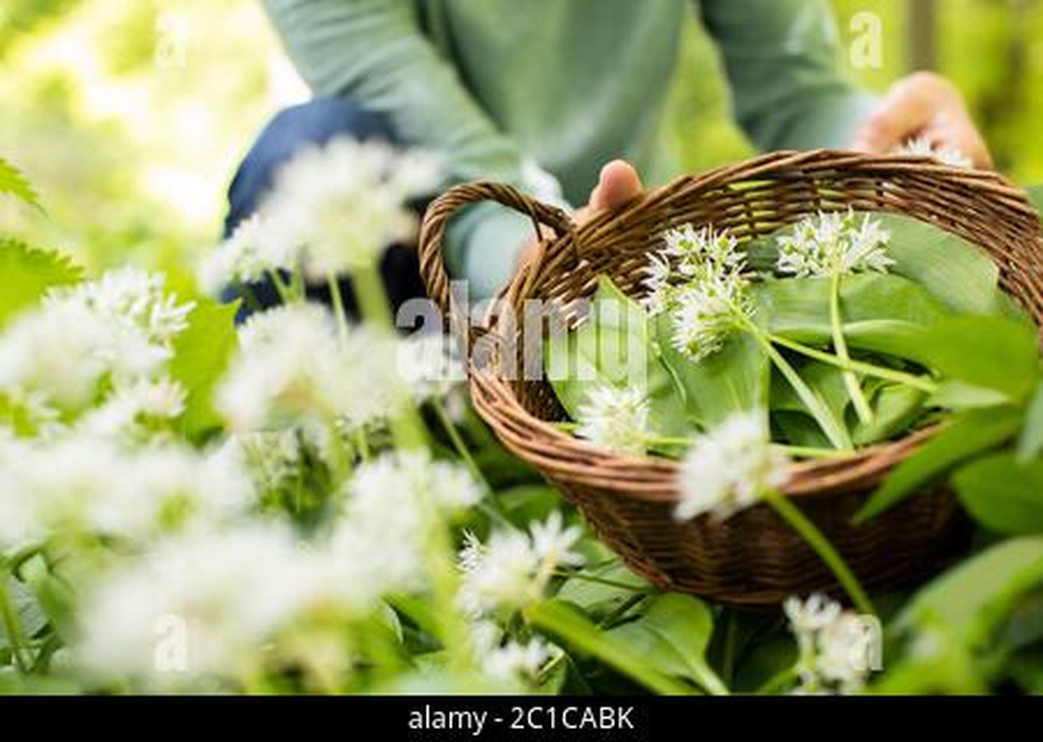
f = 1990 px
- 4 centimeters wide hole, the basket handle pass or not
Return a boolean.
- False
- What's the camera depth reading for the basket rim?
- I'd estimate 98.1 centimeters.
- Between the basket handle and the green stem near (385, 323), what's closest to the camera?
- It's the green stem.
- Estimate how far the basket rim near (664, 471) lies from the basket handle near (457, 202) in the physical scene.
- Just about 27.7 centimeters.
